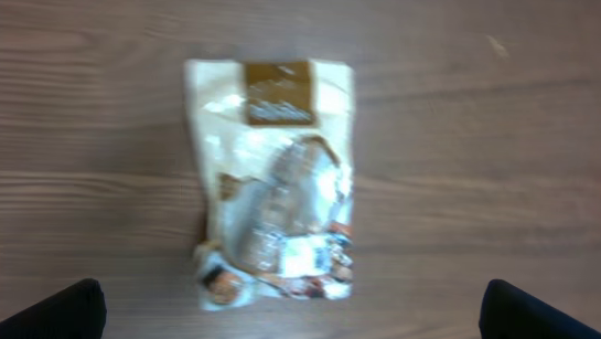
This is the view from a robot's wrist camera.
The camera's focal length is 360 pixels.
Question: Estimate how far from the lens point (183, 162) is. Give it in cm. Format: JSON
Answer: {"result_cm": 33.3}

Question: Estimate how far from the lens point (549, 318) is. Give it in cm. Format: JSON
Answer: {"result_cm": 7.2}

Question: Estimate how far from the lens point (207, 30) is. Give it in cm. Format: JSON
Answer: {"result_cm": 33.0}

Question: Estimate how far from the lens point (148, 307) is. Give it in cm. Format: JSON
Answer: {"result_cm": 33.4}

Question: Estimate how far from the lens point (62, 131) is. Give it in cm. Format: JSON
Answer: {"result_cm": 31.0}

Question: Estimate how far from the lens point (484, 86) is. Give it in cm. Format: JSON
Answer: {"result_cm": 39.0}

